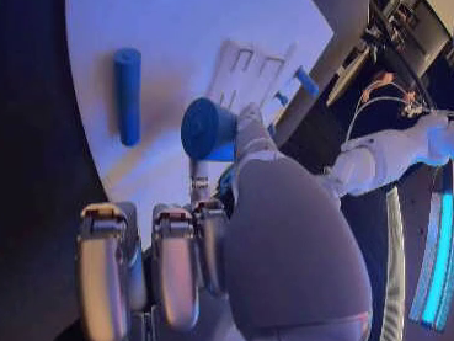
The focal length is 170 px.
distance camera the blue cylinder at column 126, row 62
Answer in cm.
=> Estimated at 6.0 centimetres.
